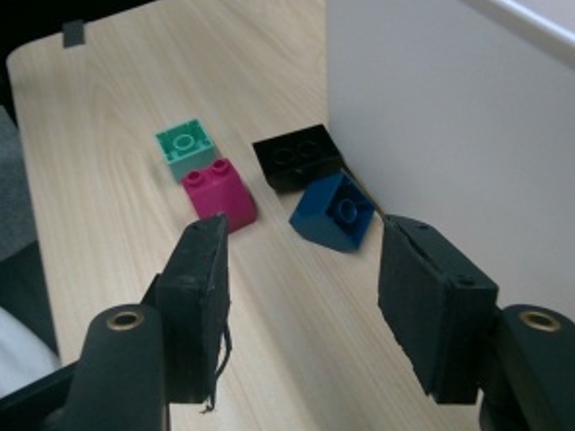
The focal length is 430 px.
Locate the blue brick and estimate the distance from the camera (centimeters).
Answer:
[334,211], 23.4 centimeters

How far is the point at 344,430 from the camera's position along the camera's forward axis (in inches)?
7.41

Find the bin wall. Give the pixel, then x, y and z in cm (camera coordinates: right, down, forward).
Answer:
(490, 133), at (6.4, -2.6, 13.7)

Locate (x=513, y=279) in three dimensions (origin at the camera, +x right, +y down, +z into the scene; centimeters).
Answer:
(8.4, 2.4, 16.0)

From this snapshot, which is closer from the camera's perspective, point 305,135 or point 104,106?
point 305,135

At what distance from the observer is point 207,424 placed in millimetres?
192

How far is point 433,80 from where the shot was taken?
0.152 meters

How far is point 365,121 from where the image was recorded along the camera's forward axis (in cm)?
21.6

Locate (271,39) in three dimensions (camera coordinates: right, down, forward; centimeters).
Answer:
(-1.4, -15.6, 37.7)

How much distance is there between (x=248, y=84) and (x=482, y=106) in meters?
0.237

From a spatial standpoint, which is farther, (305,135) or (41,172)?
(41,172)

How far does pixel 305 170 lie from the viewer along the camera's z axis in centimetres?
25.4

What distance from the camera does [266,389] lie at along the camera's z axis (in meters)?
0.200

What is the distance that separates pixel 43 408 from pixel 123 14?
450 mm

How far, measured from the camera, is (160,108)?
0.330m

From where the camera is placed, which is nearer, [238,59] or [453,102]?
[453,102]

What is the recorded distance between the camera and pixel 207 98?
1.093ft

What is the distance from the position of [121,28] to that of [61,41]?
5.9cm

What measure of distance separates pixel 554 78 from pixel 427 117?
0.192 feet
